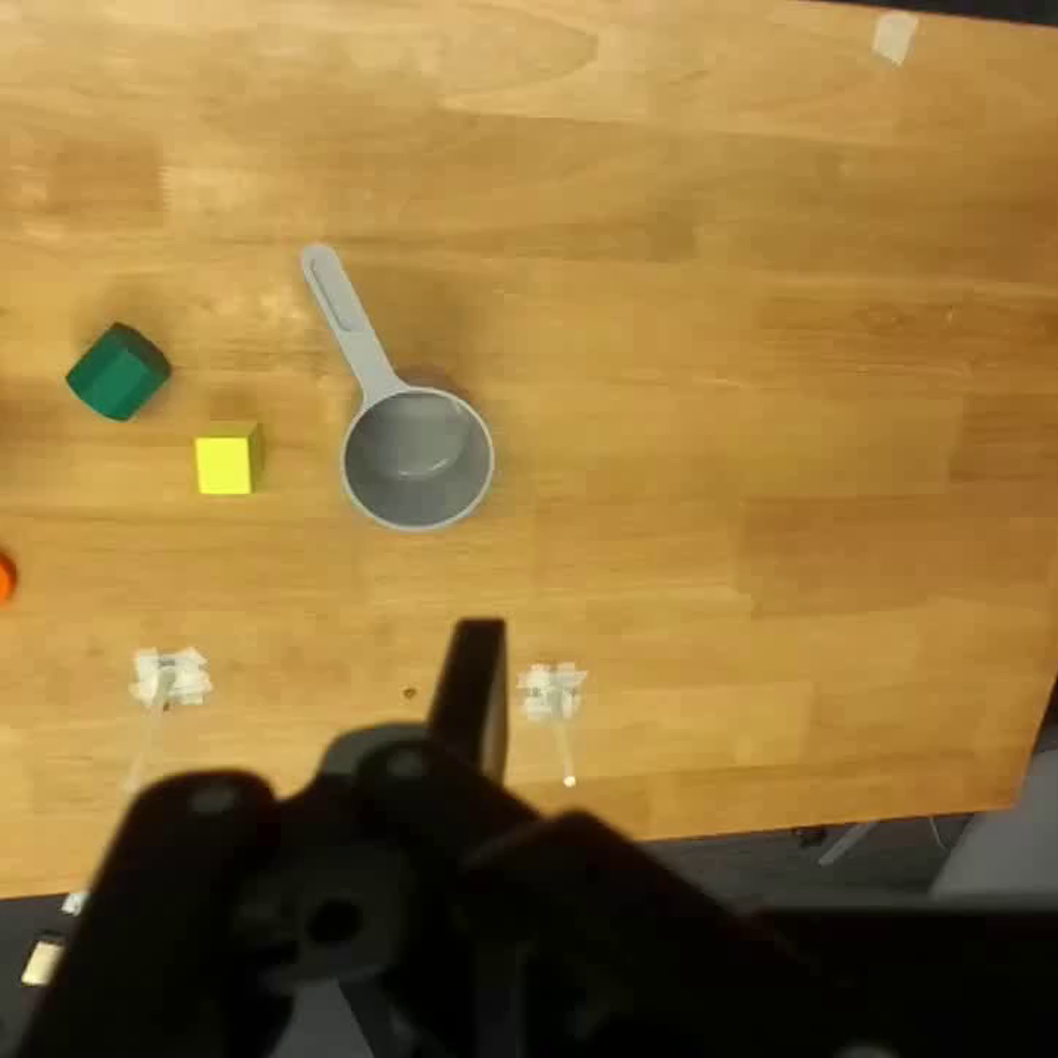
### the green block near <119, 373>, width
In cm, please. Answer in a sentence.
I'd estimate 4.8 centimetres.

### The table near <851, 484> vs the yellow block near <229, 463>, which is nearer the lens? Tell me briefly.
the yellow block

